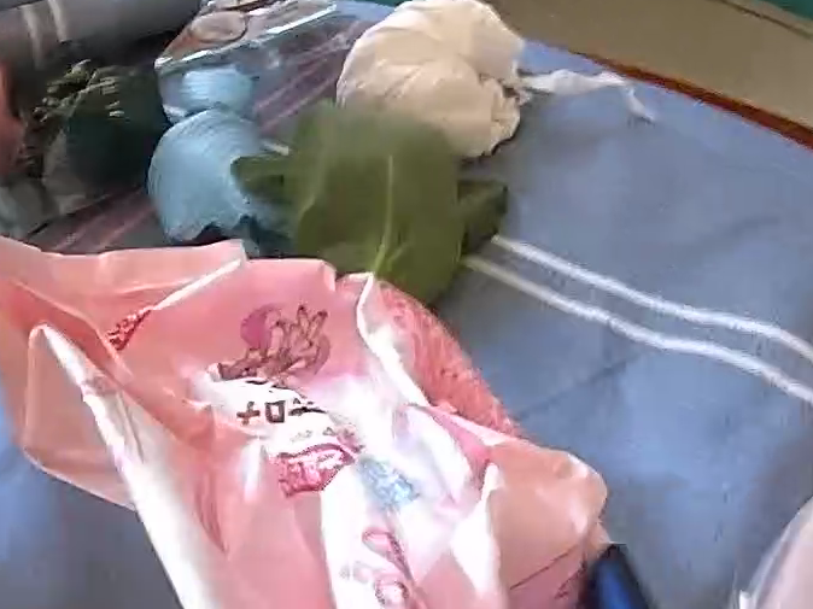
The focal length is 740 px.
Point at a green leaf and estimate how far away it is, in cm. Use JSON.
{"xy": [380, 198], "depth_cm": 20.0}
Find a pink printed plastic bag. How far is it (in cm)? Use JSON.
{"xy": [331, 466], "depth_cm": 10.8}
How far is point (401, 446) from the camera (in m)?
0.11
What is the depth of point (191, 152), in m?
0.23
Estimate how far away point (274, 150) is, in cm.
27.8
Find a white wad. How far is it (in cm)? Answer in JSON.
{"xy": [439, 68], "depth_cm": 24.1}
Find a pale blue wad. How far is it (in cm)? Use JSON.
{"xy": [200, 175], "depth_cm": 22.3}
